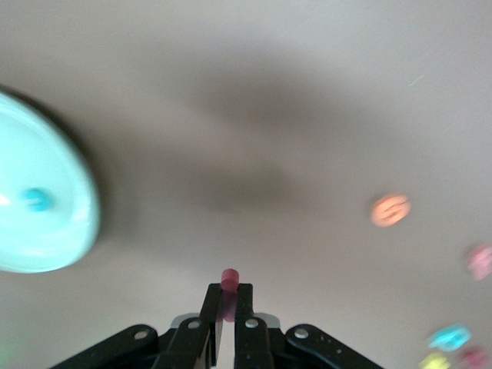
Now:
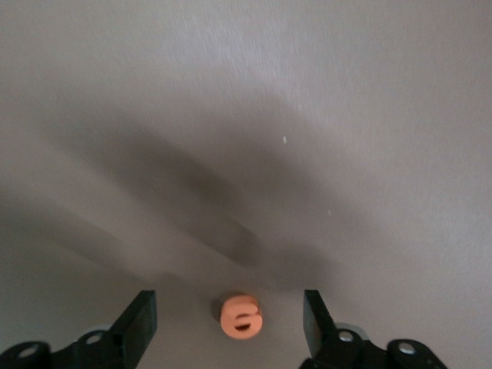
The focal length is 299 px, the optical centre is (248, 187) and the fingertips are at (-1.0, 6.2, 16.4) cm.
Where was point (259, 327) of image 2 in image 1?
[407, 212]
